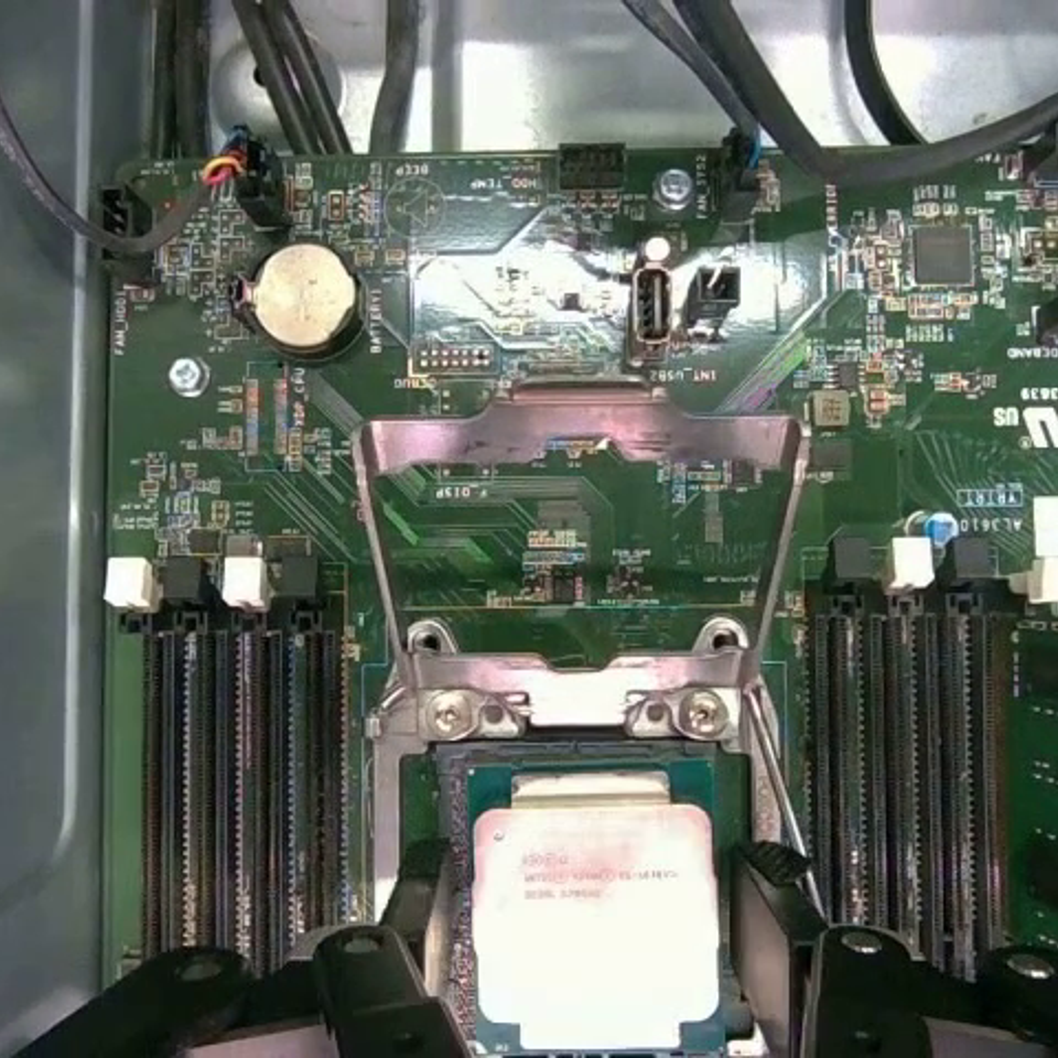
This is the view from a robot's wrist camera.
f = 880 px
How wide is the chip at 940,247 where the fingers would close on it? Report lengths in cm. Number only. 1.1
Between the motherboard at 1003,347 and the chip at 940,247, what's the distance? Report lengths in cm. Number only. 2.3
